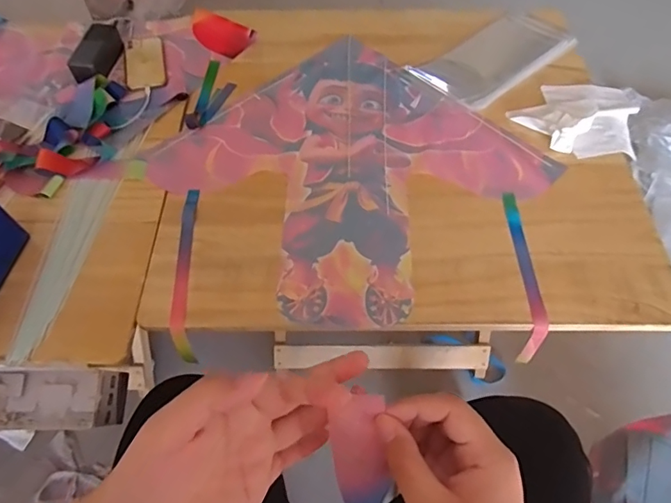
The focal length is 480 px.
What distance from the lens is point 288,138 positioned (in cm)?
84.9

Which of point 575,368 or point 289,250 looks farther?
point 575,368

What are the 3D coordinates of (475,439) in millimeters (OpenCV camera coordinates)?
(86, 115, 294)

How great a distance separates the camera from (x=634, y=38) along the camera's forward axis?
176.0 centimetres

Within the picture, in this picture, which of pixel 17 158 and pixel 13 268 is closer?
pixel 13 268

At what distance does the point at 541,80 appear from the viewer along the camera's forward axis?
3.008ft

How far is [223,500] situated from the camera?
0.944ft

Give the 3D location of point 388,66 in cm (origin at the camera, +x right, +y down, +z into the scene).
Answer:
(10.3, -36.0, 94.1)

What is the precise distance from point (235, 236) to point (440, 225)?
1.041 ft

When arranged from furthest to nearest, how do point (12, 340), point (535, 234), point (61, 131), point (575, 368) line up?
point (575, 368)
point (61, 131)
point (535, 234)
point (12, 340)

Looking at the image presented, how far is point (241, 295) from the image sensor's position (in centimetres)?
69.0

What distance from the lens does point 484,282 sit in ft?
2.27

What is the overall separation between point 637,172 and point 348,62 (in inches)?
37.98

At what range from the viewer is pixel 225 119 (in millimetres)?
872

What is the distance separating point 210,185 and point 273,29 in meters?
0.43

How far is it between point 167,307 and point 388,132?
47.5cm

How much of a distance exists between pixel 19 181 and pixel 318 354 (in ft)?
2.13

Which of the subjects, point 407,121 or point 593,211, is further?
point 407,121

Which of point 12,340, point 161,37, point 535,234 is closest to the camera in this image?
point 12,340

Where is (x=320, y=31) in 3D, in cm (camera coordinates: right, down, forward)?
(-3.1, -45.8, 100.8)

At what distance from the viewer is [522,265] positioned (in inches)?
27.76

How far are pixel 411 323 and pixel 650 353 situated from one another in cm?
78.2

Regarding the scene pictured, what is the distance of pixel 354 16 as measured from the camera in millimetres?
1025
